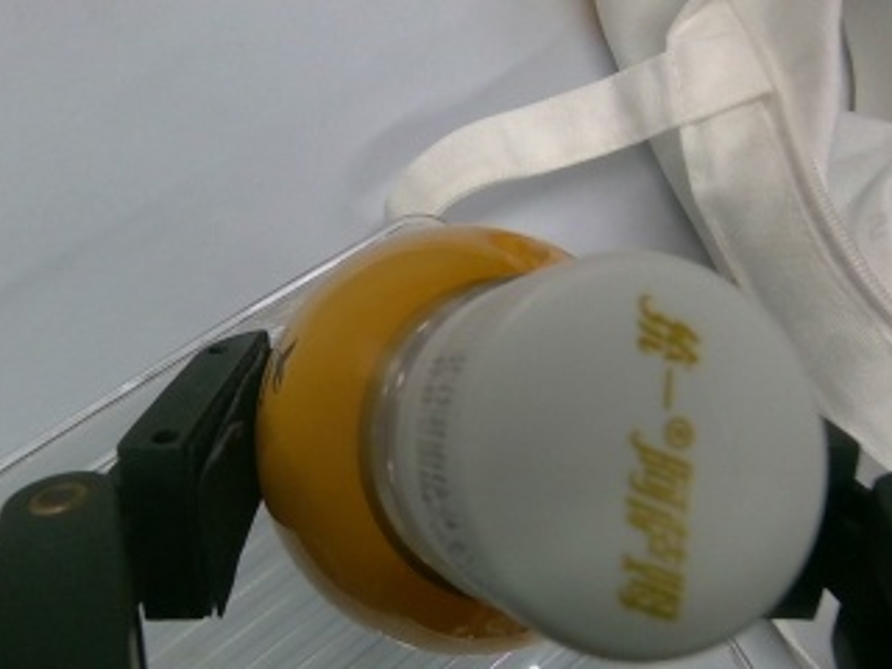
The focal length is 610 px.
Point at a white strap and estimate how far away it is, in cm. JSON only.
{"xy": [706, 76], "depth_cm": 18.9}
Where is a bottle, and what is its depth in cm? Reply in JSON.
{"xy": [542, 458], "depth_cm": 4.9}
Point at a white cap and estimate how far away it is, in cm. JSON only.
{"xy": [603, 469], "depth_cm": 4.9}
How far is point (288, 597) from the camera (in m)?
0.20
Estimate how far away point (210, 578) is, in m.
0.07
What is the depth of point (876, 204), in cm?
19.9
